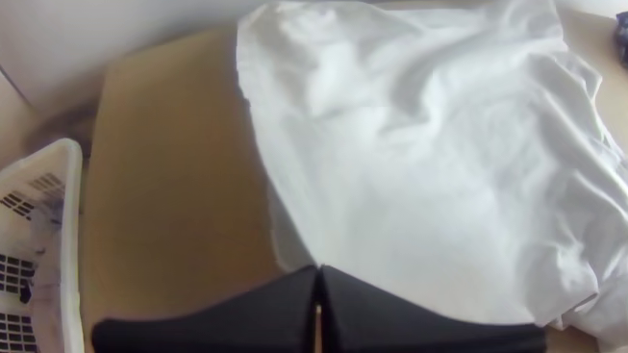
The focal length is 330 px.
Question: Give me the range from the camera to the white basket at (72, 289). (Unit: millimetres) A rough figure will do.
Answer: 301

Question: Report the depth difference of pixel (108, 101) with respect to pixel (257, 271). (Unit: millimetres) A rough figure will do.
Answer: 116

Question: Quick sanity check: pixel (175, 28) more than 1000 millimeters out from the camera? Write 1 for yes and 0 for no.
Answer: 0

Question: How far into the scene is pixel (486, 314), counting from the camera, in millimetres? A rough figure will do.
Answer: 280

